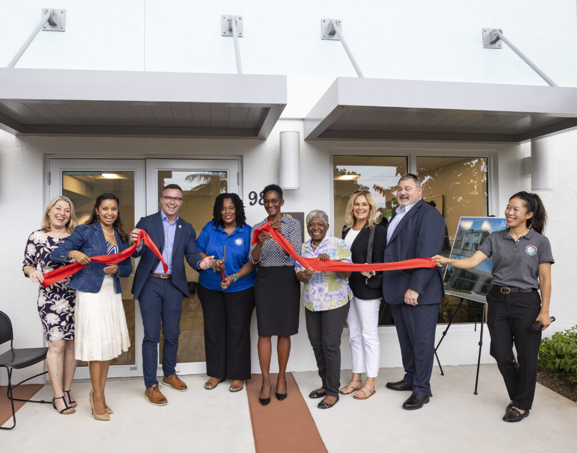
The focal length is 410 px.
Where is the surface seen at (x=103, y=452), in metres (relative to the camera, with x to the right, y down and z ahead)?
(-1.34, 1.64, 3.01)

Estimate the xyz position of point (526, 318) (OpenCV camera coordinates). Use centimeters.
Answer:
(192, 74, 335)

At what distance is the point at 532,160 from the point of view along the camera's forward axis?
4918 millimetres

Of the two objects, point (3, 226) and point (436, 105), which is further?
point (3, 226)

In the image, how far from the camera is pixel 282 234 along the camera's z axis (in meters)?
3.72

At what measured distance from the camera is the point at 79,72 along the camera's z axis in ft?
10.7

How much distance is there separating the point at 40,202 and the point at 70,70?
69.1 inches

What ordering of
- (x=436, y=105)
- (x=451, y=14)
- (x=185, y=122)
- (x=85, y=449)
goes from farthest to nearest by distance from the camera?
(x=451, y=14)
(x=185, y=122)
(x=436, y=105)
(x=85, y=449)

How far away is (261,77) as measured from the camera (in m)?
3.45

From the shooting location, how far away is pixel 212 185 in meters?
4.74

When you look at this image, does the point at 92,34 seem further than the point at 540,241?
Yes

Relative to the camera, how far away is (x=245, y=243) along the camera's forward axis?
4113mm

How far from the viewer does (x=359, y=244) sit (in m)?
3.86

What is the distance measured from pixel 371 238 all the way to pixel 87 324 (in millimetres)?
2549

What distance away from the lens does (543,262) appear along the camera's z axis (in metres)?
3.34

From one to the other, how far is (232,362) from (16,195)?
2.88 metres

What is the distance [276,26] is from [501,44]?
297 centimetres

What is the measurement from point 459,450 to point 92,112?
13.7ft

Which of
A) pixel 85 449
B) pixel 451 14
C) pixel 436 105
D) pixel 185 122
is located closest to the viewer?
pixel 85 449

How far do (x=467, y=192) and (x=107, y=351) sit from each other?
4.41 meters

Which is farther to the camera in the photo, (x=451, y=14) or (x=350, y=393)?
(x=451, y=14)

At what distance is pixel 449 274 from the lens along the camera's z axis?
461 cm

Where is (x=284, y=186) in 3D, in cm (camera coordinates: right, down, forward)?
(-5, -44, 454)
